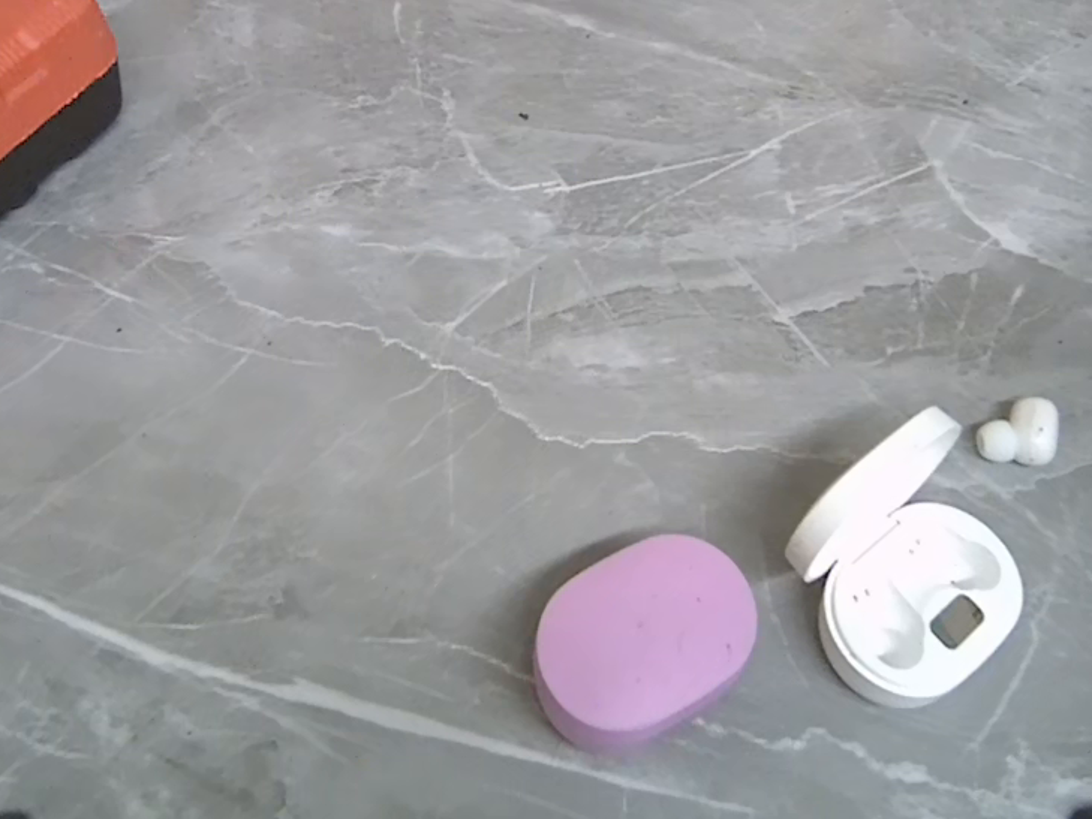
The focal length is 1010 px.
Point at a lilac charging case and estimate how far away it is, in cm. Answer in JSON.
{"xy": [644, 644], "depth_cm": 25.1}
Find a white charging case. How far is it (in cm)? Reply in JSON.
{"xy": [918, 614], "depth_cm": 26.7}
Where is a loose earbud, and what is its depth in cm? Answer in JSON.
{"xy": [1019, 430], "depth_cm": 31.3}
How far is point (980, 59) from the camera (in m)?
0.45
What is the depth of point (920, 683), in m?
0.26
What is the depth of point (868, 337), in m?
0.35
